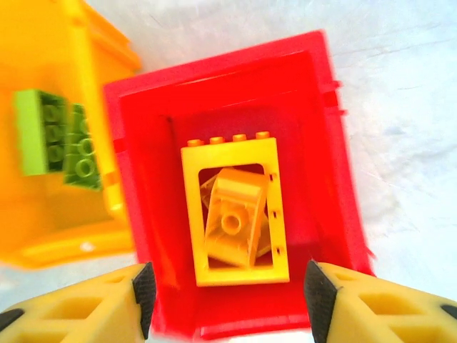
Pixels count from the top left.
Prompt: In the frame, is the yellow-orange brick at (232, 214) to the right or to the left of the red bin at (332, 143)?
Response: left

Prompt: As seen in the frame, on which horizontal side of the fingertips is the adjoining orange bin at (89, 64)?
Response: left

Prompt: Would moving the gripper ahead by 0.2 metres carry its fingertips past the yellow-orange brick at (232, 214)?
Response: yes

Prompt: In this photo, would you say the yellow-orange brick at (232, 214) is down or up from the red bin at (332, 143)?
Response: down

